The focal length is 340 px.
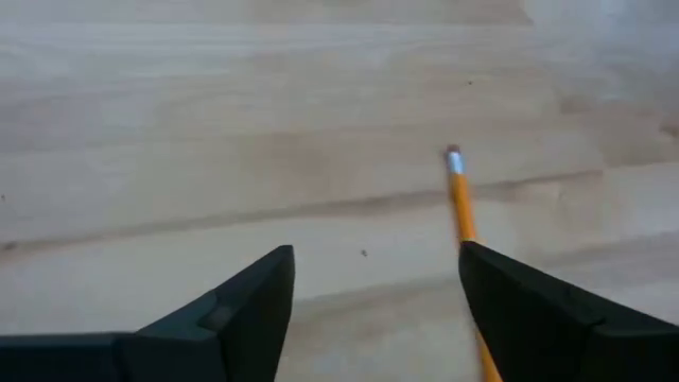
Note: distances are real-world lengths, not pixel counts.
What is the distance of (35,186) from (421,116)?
8.46 inches

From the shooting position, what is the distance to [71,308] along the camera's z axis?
14.5 centimetres

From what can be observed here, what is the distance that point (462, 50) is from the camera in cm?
26.0

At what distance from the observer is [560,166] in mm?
223

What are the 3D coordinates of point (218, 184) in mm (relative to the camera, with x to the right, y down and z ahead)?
(-66, -6, 181)

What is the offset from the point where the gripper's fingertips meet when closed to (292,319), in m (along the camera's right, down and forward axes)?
(-0.033, 0.038, 0.047)

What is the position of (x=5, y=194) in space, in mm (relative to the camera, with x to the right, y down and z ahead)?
(-161, 0, 162)

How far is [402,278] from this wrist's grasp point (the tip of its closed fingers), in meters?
0.070

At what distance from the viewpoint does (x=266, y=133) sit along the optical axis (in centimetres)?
20.0

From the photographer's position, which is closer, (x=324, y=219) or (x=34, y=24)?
(x=324, y=219)

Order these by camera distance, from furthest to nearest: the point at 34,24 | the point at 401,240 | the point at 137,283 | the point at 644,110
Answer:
the point at 644,110 > the point at 34,24 > the point at 401,240 > the point at 137,283

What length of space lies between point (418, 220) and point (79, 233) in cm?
16.8

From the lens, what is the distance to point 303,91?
0.714 ft

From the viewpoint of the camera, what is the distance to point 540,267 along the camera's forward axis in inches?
7.37

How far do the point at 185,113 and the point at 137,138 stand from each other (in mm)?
29

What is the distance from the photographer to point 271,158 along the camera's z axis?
0.193 m

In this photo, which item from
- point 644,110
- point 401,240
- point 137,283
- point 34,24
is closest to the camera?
point 137,283

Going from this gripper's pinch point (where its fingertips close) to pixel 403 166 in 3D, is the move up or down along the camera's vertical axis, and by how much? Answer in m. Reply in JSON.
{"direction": "up", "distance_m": 0.036}

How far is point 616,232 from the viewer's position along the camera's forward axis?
0.206m

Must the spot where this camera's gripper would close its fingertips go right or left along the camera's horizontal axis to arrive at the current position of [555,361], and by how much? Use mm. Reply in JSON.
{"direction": "right", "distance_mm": 31}

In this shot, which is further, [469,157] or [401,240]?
[469,157]

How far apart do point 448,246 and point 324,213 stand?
6.9cm

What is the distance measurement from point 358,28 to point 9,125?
218 millimetres

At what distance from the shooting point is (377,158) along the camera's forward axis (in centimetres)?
20.3

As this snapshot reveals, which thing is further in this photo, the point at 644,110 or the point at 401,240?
the point at 644,110

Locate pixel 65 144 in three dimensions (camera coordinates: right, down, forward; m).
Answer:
(-0.145, -0.026, 0.178)

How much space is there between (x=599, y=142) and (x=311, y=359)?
0.240m
